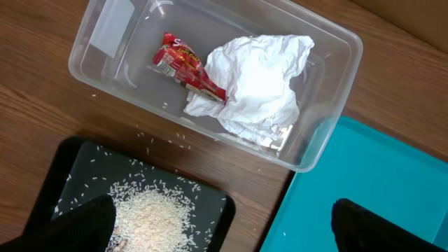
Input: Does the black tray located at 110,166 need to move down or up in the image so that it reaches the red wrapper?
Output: up
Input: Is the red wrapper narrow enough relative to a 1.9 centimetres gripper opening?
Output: no
